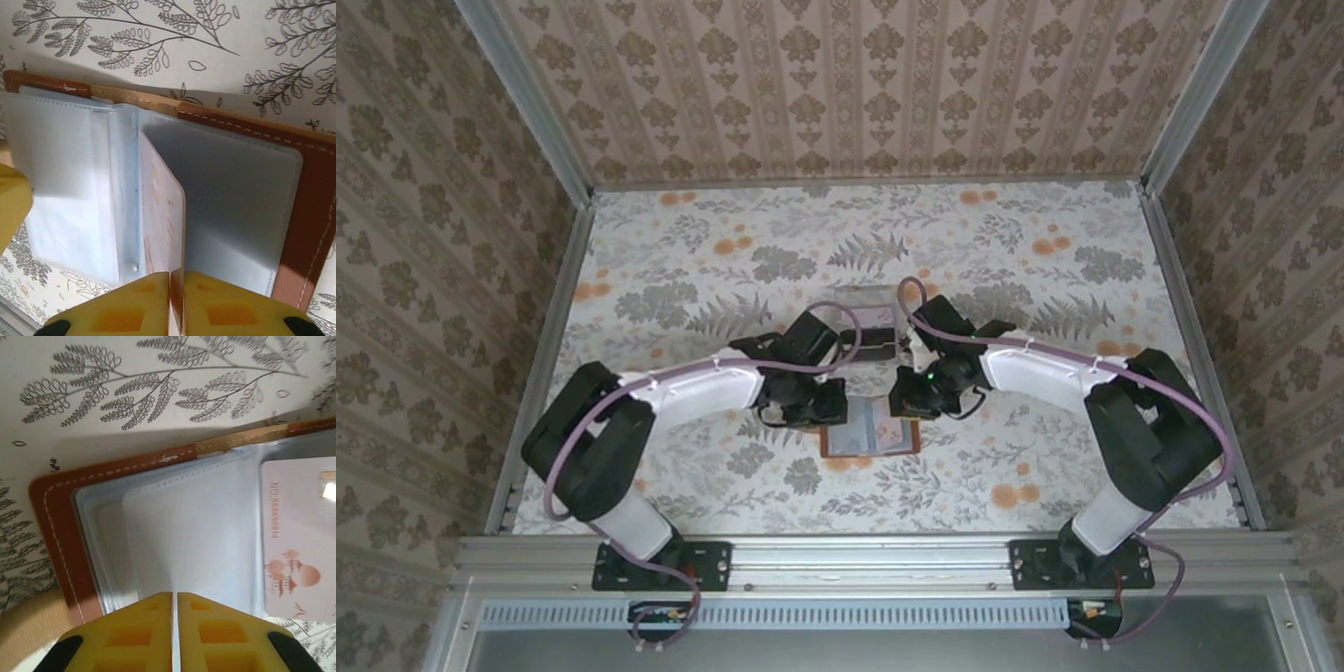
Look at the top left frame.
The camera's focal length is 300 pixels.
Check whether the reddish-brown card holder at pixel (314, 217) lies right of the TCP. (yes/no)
Yes.
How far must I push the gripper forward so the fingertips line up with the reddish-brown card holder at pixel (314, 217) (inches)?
Approximately 0.4 in.
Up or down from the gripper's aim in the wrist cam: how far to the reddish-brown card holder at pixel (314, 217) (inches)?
Up: 0.7 in.
